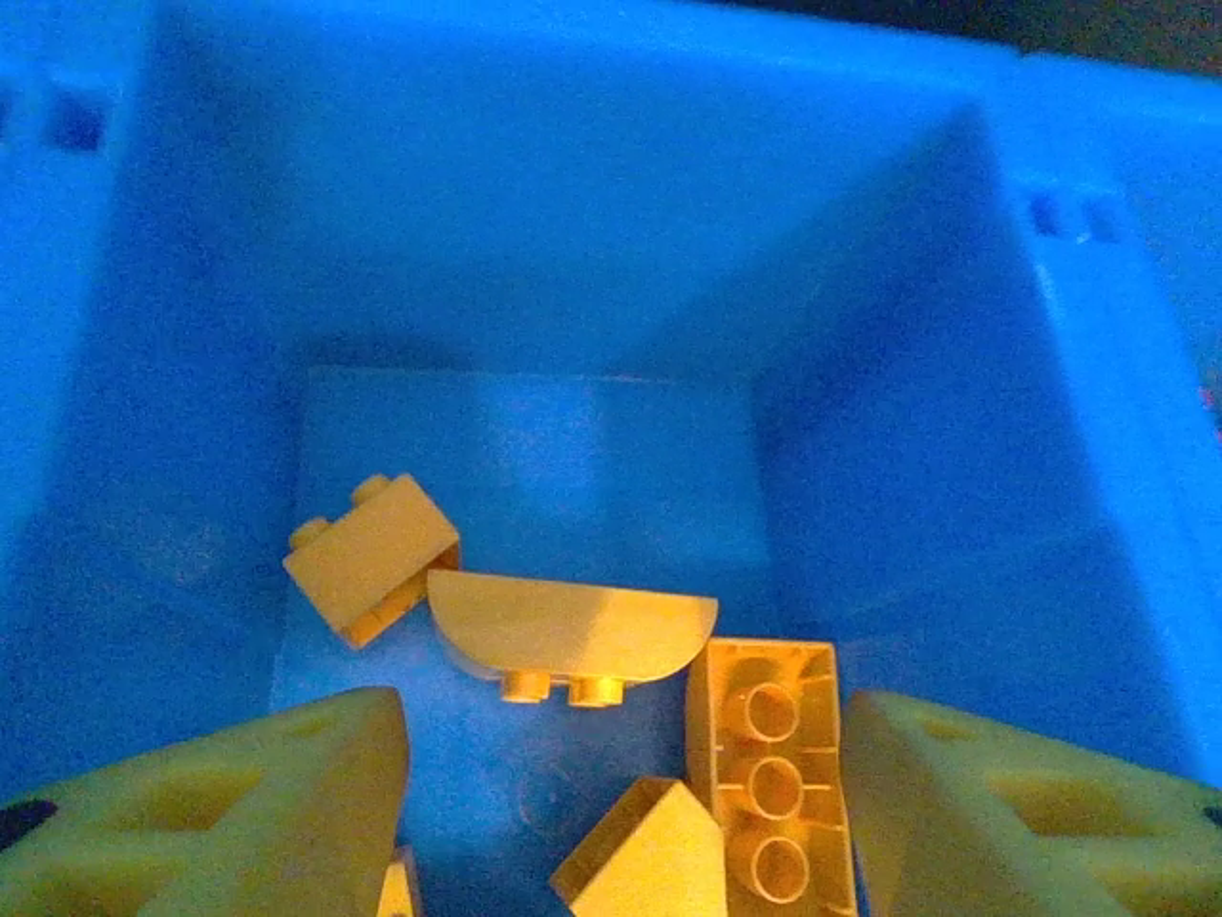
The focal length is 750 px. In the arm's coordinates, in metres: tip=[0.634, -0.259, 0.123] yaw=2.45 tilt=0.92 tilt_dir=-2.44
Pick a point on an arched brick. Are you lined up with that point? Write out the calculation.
Arched brick: pixel (573, 631)
Spot straight below the gripper: (531, 759)
Offset right in the image ≈ 0.004 m
Offset up in the image ≈ 0.025 m
Image right, in the arm's axes = (cos(yaw), sin(yaw)) = (cos(2.45), sin(2.45)) = (-0.770, 0.638)
Image up, in the arm's axes = (-sin(yaw), cos(yaw)) = (-0.638, -0.770)
Move = offset right * image right + offset up * image up = 0.004 * (-0.770, 0.638) + 0.025 * (-0.638, -0.770) = (-0.019, -0.017) m
New position = tip + move = (0.634, -0.259) + (-0.019, -0.017) = (0.615, -0.276) m
Length of the move = sqrt((-0.019)^2 + (-0.017)^2) = 0.025 m
Lined up (within 0.02 m)? 0.025 >= 0.02, so no
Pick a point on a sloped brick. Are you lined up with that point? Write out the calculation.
Sloped brick: pixel (650, 851)
Spot straight below the gripper: (531, 759)
Offset right in the image ≈ 0.020 m
Offset up in the image ≈ -0.017 m
Image right, in the arm's axes = (cos(yaw), sin(yaw)) = (cos(2.45), sin(2.45)) = (-0.770, 0.638)
Image up, in the arm's axes = (-sin(yaw), cos(yaw)) = (-0.638, -0.770)
Move = offset right * image right + offset up * image up = 0.020 * (-0.770, 0.638) + (-0.017) * (-0.638, -0.770) = (-0.005, 0.026) m
New position = tip + move = (0.634, -0.259) + (-0.005, 0.026) = (0.629, -0.233) m
Length of the move = sqrt((-0.005)^2 + 0.026^2) = 0.026 m
Lined up (within 0.02 m)? 0.026 >= 0.02, so no
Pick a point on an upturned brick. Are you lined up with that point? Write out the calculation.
Upturned brick: pixel (770, 793)
Spot straight below the gripper: (531, 759)
Offset right in the image ≈ 0.051 m
Offset up in the image ≈ -0.006 m
Image right, in the arm's axes = (cos(yaw), sin(yaw)) = (cos(2.45), sin(2.45)) = (-0.770, 0.638)
Image up, in the arm's axes = (-sin(yaw), cos(yaw)) = (-0.638, -0.770)
Move = offset right * image right + offset up * image up = 0.051 * (-0.770, 0.638) + (-0.006) * (-0.638, -0.770) = (-0.035, 0.037) m
New position = tip + move = (0.634, -0.259) + (-0.035, 0.037) = (0.599, -0.222) m
Length of the move = sqrt((-0.035)^2 + 0.037^2) = 0.051 m
Lined up (within 0.02 m)? 0.051 >= 0.02, so no
